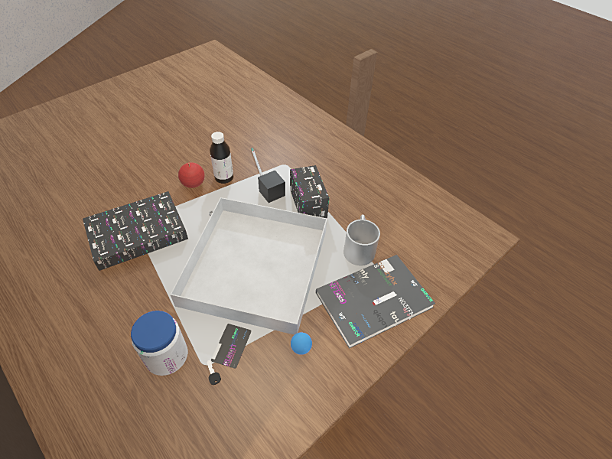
Query: Report the depth value at the mug at 362,236.
A) 2.131 metres
B) 1.042 metres
C) 0.509 metres
Result: B) 1.042 metres
Query: Report the depth value at the book at 134,230.
A) 1.620 metres
B) 0.640 metres
C) 1.018 metres
D) 0.403 metres
Result: C) 1.018 metres
Query: Report the depth value at the jar at 159,343.
A) 0.757 metres
B) 0.212 metres
C) 0.324 metres
D) 0.496 metres
Result: A) 0.757 metres
Query: Report the depth value at the card at 231,346.
A) 0.876 metres
B) 0.478 metres
C) 1.606 metres
Result: A) 0.876 metres
Query: Report the depth value at the surface at 278,274.
A) 0.988 metres
B) 0.655 metres
Result: A) 0.988 metres
Query: Report the depth value at the surface at 184,167.
A) 2.056 metres
B) 1.125 metres
C) 0.615 metres
Result: B) 1.125 metres
Query: What's the z-distance of the surface at 353,167 from the camera?
A) 0.780 metres
B) 1.233 metres
C) 3.075 metres
D) 1.947 metres
Result: B) 1.233 metres
Query: am i right that the surface at 252,93 is further from camera than the surface at 535,249
A) Yes
B) No
Result: B) No
